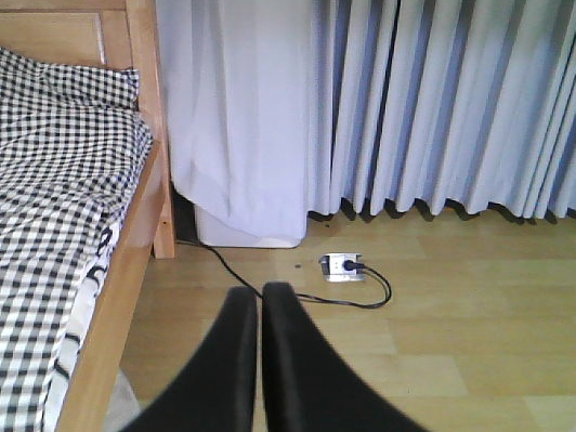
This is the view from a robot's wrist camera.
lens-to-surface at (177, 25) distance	1.38 m
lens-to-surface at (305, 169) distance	1.58 m
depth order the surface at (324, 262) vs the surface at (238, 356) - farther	The surface at (324, 262)
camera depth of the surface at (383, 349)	1.38 m
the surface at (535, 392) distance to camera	1.29 m
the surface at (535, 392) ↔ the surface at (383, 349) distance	0.34 m
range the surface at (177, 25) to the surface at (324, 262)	0.80 m
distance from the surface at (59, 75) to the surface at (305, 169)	0.71 m
